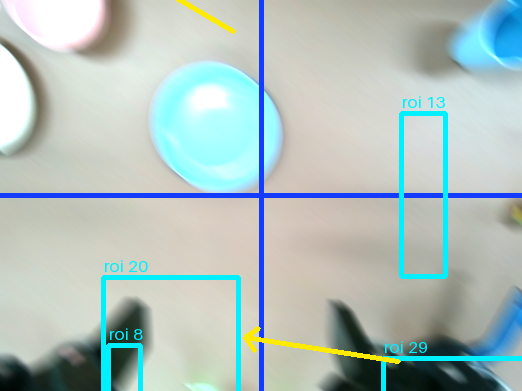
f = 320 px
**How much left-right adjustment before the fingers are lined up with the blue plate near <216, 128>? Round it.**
6 centimeters left

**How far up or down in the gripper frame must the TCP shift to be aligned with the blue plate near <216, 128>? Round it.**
13 centimeters up

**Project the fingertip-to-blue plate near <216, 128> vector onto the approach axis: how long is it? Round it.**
39 centimeters

